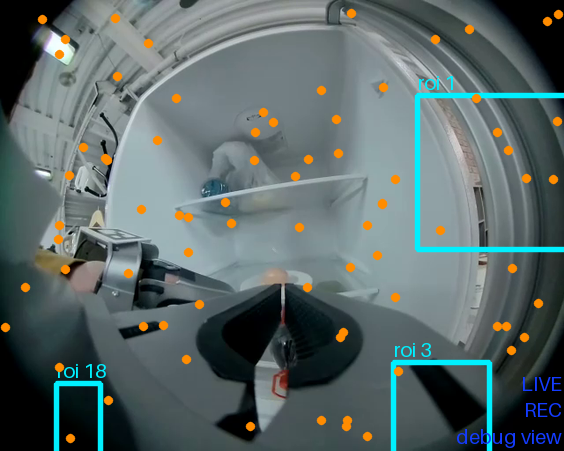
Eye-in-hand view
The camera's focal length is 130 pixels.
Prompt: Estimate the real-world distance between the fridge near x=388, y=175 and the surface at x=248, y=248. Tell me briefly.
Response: ~49.2 centimeters

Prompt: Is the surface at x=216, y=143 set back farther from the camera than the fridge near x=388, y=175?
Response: yep

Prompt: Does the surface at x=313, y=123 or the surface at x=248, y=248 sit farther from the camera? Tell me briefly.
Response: The surface at x=248, y=248 is further.

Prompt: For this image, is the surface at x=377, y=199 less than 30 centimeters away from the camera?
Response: yep

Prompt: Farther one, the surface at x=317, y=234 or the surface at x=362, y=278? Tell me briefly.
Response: Looks like the surface at x=317, y=234.

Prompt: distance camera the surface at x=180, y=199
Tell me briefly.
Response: 27.8 centimeters, roughly.

